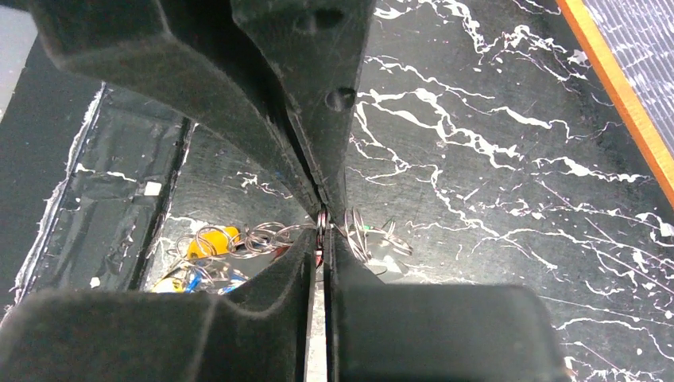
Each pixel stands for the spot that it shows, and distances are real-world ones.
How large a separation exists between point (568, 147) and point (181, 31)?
1.217 ft

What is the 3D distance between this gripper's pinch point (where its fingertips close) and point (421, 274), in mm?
157

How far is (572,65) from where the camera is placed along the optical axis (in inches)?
13.83

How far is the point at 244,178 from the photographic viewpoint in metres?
0.268

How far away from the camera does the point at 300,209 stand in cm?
27.1

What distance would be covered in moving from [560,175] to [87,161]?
15.77 inches

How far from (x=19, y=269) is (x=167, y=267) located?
0.302ft

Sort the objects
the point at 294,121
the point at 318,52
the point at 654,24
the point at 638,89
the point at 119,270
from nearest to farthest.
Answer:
the point at 318,52, the point at 294,121, the point at 119,270, the point at 638,89, the point at 654,24

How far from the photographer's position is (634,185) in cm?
33.5

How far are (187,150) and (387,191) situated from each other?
0.163 m

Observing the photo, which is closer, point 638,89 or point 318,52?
point 318,52

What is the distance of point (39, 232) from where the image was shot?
234 mm

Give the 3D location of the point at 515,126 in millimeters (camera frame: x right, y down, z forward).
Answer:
(168, -64, 323)

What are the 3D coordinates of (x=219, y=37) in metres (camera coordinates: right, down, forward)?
(-0.023, -0.031, 0.066)

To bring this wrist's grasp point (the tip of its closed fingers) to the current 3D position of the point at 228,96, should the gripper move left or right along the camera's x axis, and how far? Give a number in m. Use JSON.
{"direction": "left", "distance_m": 0.017}

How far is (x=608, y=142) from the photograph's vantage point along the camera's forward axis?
340mm

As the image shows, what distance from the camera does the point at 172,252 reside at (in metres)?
0.249

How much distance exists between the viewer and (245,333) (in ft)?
0.166

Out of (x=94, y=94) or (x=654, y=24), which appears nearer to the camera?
(x=94, y=94)

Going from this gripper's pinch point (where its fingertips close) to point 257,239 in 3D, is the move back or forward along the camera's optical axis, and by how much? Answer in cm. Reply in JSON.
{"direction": "forward", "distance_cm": 11.0}

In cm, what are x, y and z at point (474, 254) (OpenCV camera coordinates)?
(11.5, 5.0, 29.0)

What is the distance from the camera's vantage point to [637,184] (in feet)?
1.101

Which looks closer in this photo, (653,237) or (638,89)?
(653,237)

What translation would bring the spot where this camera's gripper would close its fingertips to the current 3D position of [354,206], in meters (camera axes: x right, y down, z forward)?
(0.022, -0.008, 0.130)

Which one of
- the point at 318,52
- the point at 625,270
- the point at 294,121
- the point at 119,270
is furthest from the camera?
the point at 625,270

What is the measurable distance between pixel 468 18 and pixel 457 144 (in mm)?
135

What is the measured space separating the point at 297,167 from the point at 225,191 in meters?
0.166
